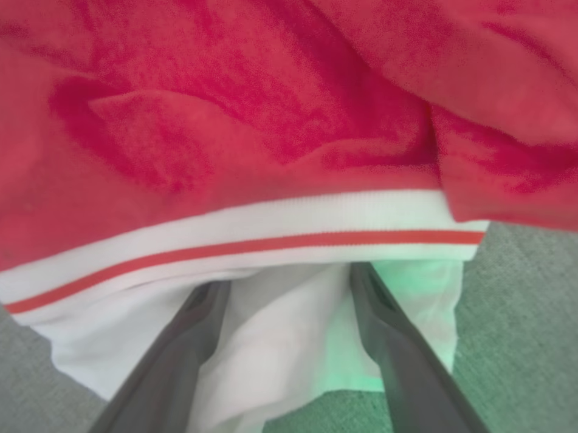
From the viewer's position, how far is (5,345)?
0.312 feet

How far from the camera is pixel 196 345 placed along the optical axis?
7.6 centimetres

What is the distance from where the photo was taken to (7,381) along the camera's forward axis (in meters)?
0.10

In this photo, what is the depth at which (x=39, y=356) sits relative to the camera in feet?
0.31
